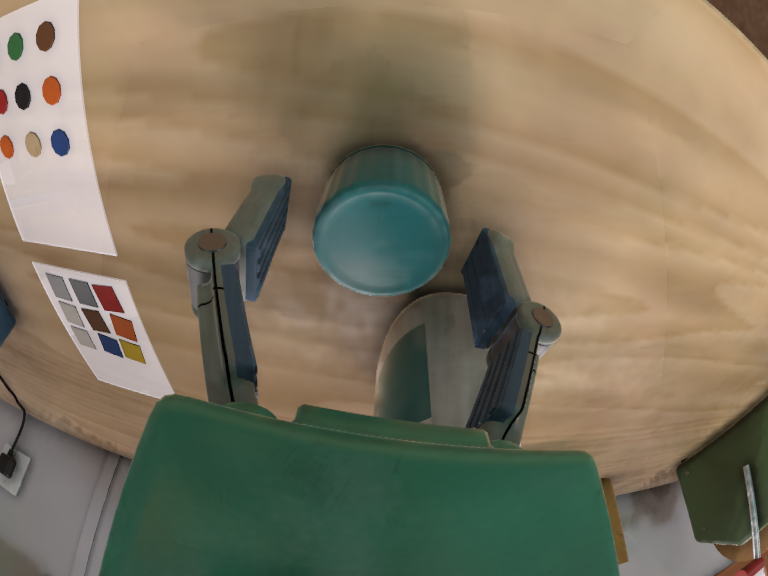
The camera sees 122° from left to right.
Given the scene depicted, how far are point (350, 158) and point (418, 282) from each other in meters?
0.054

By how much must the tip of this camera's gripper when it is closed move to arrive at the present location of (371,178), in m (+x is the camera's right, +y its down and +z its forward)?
(-0.003, -0.017, -0.016)

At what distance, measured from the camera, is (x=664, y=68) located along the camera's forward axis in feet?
0.323

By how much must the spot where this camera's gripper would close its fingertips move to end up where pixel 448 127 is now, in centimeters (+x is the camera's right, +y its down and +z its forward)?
(2.6, -4.5, 0.2)

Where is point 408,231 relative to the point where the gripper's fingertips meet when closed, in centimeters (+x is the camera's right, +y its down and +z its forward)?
(0.9, -0.2, -0.7)

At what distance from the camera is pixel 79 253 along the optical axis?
0.561 feet

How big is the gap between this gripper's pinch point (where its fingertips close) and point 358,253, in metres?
0.010

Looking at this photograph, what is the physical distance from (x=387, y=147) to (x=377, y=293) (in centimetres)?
5.7

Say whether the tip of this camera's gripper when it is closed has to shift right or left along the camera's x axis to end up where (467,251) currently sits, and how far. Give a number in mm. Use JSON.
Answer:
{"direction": "right", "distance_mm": 40}

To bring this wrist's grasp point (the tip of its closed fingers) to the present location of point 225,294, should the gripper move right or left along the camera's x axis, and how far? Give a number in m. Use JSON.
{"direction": "left", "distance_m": 0.034}

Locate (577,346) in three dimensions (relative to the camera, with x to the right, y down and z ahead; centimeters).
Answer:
(12.8, 3.9, 21.3)

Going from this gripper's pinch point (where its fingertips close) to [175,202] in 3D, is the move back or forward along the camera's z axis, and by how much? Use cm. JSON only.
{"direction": "forward", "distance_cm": 2.5}

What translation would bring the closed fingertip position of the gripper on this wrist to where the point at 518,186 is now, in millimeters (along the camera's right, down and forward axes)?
(59, -27, 17)

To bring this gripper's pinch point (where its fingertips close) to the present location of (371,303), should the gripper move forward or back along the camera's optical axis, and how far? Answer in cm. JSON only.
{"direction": "forward", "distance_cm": 6.5}

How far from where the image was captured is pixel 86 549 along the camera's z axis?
31.4 centimetres

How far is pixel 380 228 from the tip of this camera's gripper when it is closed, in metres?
0.008

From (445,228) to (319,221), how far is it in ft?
0.138

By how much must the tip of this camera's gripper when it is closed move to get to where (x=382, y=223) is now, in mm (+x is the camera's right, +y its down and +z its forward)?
(0, -4, -9)

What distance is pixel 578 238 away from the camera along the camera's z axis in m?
0.159

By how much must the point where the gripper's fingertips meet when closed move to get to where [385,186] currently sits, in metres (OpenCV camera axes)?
(0.001, -0.014, -0.018)
